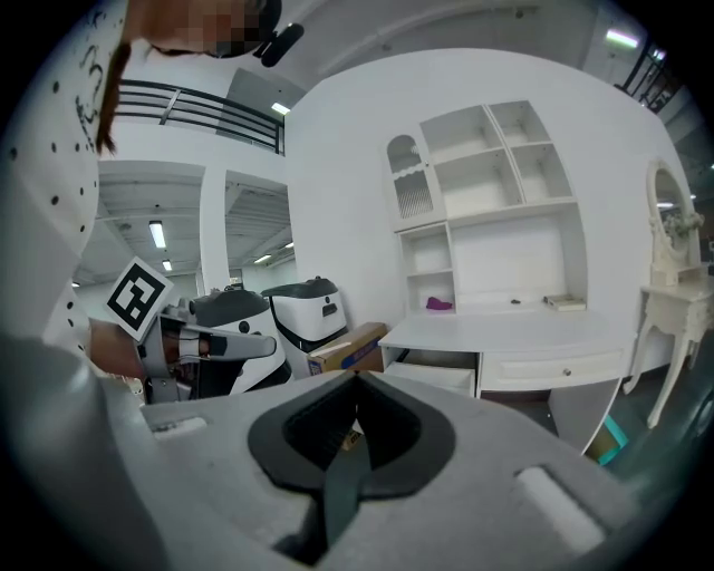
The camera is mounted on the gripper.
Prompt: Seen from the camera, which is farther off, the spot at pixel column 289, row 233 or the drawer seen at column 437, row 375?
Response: The spot at pixel column 289, row 233

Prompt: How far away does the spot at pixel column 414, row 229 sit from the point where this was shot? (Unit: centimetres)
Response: 85.6cm

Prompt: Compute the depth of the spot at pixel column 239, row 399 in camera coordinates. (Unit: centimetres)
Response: 6.2cm

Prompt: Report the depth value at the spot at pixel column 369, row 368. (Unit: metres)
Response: 1.001m

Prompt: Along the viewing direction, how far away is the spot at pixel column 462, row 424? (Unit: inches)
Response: 1.9in

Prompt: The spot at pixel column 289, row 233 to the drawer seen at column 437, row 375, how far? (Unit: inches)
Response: 171.4in

